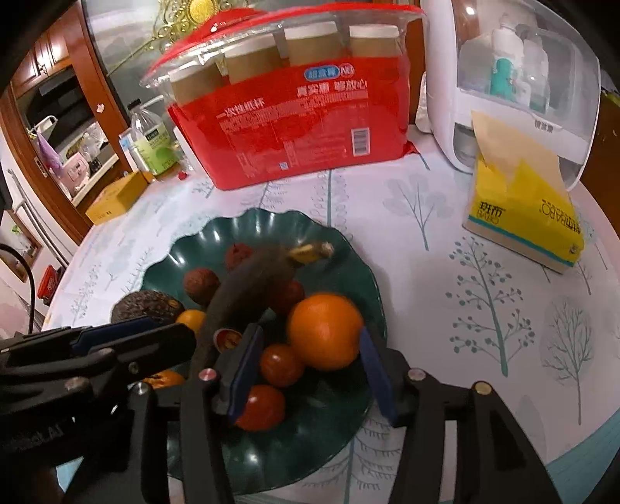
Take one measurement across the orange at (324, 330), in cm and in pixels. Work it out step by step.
True size ~ 4.4 cm
Endpoints: (317, 369), (331, 293)
Size in pixels = sqrt((331 - 317)**2 + (369 - 293)**2) = 77 px
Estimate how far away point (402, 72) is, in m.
0.18
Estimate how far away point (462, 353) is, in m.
0.14
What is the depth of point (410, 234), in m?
0.21
